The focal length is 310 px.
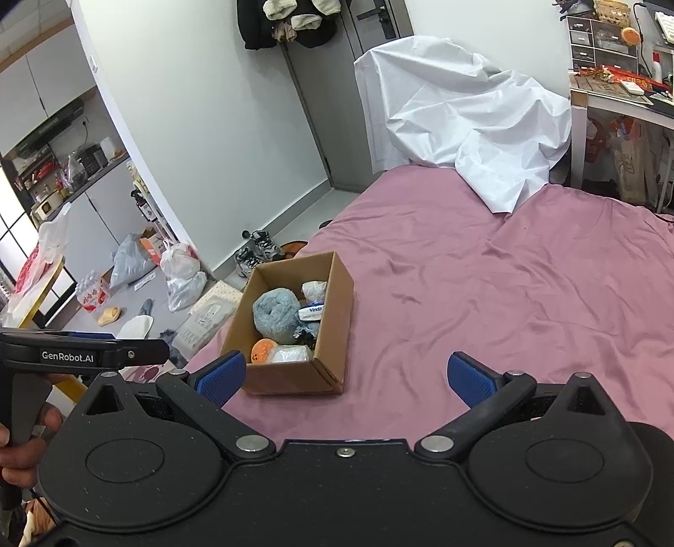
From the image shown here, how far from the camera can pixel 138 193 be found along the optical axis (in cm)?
137.5

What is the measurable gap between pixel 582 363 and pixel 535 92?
694mm

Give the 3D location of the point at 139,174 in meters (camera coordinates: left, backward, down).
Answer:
(0.985, -1.212, -0.491)

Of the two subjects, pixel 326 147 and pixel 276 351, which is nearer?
pixel 276 351

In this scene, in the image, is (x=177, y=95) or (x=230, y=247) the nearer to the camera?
(x=177, y=95)

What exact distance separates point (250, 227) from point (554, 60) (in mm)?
1570

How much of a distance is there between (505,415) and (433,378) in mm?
330

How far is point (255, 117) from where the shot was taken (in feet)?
4.636

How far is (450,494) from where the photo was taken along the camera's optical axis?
0.042 metres

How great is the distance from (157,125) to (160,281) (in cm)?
99.3

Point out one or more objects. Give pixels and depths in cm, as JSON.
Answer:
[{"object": "cardboard box", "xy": [335, 312], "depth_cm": 43.1}, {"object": "white sheet", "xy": [464, 114], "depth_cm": 78.6}, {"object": "pink bed sheet", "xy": [506, 286], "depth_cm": 43.8}, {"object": "blue-white tissue pack", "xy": [311, 312], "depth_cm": 44.8}, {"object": "orange round plush", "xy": [262, 350], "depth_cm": 45.9}]

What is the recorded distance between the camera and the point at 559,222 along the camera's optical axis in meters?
0.494

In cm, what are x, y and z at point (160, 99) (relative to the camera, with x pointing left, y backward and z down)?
(80.0, -103.0, -77.0)

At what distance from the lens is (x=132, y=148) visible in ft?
3.500

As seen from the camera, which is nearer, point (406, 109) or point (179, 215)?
point (406, 109)

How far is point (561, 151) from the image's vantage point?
0.614 metres

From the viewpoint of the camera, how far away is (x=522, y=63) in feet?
2.471

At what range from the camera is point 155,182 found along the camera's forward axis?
1.166 meters
